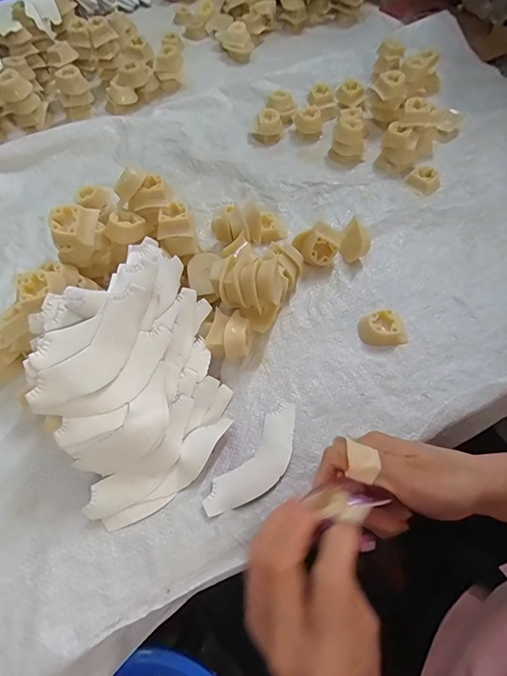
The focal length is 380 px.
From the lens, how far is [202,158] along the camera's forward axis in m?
0.54

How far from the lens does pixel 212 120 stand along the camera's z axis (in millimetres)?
582

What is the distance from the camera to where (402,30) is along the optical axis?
701 mm

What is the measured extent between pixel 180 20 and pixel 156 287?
2.511 ft

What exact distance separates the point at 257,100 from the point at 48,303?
1.664ft

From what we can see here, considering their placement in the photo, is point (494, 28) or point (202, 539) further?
point (494, 28)

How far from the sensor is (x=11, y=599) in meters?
0.29

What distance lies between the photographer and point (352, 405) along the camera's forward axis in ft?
1.17

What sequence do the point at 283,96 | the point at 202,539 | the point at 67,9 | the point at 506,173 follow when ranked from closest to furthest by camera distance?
the point at 202,539 → the point at 506,173 → the point at 283,96 → the point at 67,9

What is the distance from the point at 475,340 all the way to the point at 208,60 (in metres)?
0.69

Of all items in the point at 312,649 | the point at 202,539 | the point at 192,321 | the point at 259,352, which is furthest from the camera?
the point at 259,352

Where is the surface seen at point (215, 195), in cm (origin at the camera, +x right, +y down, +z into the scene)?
(-5.2, -19.3, 50.9)

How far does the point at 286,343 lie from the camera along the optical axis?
0.39 m

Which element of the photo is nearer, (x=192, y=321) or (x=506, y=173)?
(x=192, y=321)

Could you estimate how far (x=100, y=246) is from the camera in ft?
1.29

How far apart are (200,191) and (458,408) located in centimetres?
40.7

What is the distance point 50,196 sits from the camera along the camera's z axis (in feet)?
1.70

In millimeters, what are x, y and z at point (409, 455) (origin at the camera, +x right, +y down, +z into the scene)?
(101, 76, 244)

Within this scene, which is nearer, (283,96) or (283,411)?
(283,411)

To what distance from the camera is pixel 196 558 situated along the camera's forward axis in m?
0.30

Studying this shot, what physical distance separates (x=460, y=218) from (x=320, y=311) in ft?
0.74

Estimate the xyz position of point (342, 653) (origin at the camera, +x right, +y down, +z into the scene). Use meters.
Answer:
(0.043, 0.151, 0.181)

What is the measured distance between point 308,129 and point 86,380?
48.1cm
